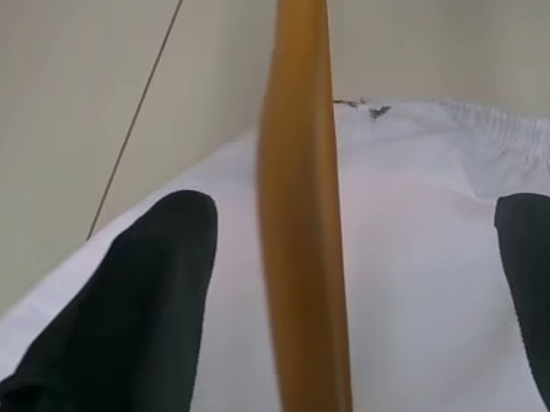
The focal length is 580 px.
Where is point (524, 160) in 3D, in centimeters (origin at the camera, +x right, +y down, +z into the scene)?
(10.8, -2.0, 24.1)

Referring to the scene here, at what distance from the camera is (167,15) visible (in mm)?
358

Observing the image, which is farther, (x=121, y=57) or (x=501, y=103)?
(x=121, y=57)

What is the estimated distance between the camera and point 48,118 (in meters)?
0.333

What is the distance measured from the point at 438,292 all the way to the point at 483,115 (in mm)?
100

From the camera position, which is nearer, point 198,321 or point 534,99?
point 198,321

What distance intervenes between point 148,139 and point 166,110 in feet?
0.067

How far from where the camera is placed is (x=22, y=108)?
0.341 metres

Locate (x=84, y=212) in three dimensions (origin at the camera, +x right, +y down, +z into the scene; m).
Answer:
(-0.094, 0.003, 0.292)

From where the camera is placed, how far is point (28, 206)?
0.301 meters

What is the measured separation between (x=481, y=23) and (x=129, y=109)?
20.0 cm

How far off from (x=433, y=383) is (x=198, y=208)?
0.437 ft

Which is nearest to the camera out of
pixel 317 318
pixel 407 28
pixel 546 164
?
pixel 317 318

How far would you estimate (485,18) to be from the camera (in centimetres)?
30.2

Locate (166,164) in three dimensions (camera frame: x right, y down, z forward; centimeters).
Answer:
(-5.5, -2.2, 29.8)

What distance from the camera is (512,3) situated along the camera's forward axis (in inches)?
11.95

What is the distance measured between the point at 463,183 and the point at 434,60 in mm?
91

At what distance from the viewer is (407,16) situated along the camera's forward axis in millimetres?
314

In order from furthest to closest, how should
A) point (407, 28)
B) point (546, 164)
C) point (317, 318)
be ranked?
point (407, 28) → point (546, 164) → point (317, 318)

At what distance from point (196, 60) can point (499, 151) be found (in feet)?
0.589

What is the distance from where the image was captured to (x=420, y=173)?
0.236 metres

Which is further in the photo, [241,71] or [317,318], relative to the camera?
[241,71]

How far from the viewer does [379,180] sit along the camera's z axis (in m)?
0.236
